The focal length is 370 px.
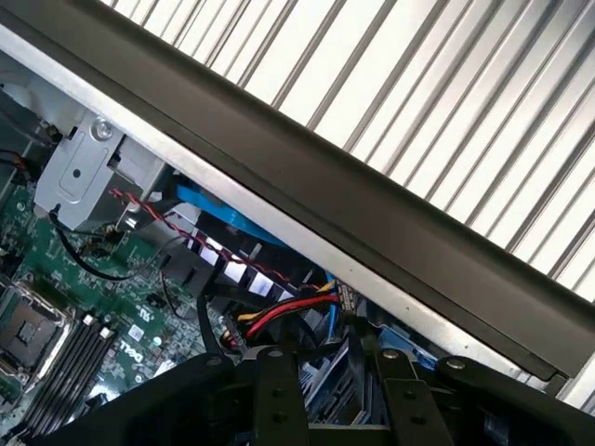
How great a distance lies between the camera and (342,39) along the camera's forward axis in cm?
33.3

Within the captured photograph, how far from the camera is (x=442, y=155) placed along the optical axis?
1.048 feet

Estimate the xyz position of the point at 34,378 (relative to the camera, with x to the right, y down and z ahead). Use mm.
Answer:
(-260, 150, 358)

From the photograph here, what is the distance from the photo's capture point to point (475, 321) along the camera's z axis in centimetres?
15.1

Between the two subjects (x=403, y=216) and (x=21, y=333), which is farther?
(x=21, y=333)

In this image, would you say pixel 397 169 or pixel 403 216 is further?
pixel 397 169

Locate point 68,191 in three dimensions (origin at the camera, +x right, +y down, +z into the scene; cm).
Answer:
(-16.6, -2.5, 26.2)

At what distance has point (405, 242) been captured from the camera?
0.509 ft

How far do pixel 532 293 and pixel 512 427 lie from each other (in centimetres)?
8.2

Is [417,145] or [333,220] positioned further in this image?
[417,145]

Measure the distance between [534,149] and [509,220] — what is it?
6.3 centimetres

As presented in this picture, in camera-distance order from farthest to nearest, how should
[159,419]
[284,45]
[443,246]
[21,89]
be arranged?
[284,45]
[21,89]
[443,246]
[159,419]

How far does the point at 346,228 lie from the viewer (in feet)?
0.520

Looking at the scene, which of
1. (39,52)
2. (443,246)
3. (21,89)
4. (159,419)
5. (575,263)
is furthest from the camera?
(575,263)

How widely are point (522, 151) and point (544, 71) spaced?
6.8cm

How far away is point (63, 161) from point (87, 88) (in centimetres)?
10.7

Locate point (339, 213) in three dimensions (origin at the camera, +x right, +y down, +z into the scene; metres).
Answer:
(0.019, -0.006, 0.159)

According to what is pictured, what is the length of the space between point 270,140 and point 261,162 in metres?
0.010

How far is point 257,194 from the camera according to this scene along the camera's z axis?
0.168 m

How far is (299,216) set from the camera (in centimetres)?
16.3

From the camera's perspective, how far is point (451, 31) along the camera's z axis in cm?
31.4

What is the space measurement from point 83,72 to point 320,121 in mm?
203

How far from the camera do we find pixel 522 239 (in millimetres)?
310
